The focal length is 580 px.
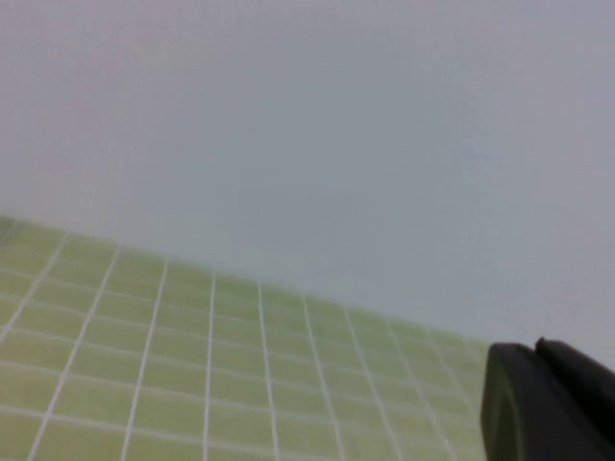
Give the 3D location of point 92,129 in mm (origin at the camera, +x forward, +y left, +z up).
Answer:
(525, 193, 95)

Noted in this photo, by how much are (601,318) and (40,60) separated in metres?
0.64

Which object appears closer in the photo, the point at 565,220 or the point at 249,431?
the point at 249,431

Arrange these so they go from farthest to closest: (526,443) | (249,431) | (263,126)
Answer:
(263,126), (249,431), (526,443)

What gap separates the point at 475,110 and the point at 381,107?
9.3cm

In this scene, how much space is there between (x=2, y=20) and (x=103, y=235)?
0.20m

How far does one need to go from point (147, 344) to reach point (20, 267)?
5.79 inches

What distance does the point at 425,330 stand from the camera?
628 millimetres

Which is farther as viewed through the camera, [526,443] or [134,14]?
[134,14]

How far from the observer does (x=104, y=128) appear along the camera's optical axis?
0.53 meters

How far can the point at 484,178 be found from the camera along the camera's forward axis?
0.60 meters

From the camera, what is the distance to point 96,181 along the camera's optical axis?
0.54 metres

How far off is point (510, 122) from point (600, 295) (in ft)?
0.79

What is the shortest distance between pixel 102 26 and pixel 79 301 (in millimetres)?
232

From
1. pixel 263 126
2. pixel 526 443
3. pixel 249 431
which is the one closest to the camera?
pixel 526 443

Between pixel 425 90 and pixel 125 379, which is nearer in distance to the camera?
pixel 125 379

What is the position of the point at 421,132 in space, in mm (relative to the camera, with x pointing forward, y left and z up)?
(569, -109, 101)

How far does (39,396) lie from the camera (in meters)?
0.38

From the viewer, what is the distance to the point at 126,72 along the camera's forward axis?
1.676 feet

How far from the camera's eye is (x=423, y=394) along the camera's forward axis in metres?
0.50

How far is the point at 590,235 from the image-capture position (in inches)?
25.24

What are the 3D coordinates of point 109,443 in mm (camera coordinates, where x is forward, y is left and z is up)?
(353, 120, -124)

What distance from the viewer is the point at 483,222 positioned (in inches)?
24.27
